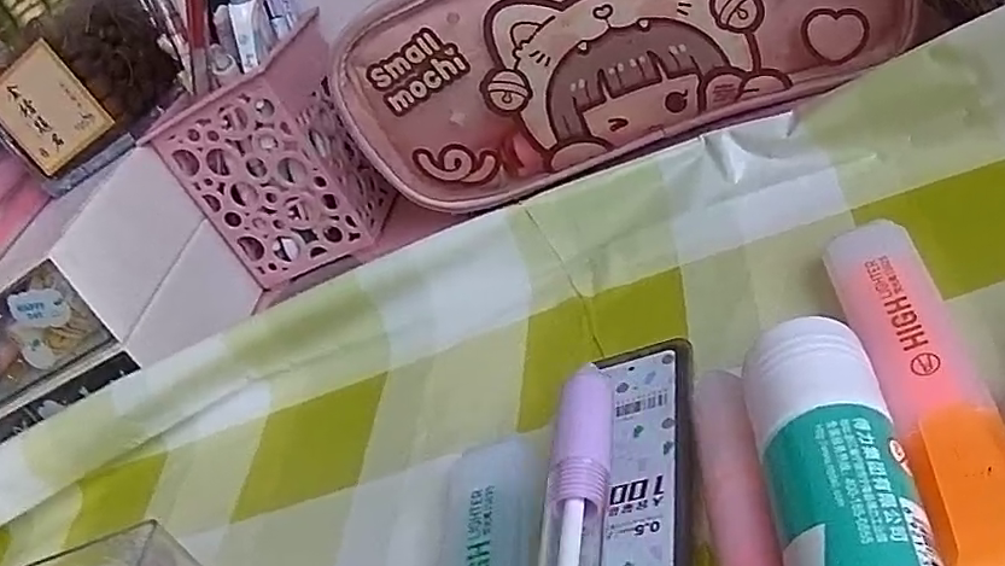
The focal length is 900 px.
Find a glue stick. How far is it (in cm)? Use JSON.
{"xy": [851, 537], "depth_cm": 15.1}
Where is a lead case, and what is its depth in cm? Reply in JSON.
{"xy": [646, 488], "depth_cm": 21.4}
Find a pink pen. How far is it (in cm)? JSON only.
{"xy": [742, 537], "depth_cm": 17.8}
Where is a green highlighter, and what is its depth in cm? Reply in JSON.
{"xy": [483, 549], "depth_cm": 21.3}
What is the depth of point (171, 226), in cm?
37.7
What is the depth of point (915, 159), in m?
0.260
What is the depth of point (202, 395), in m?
0.332
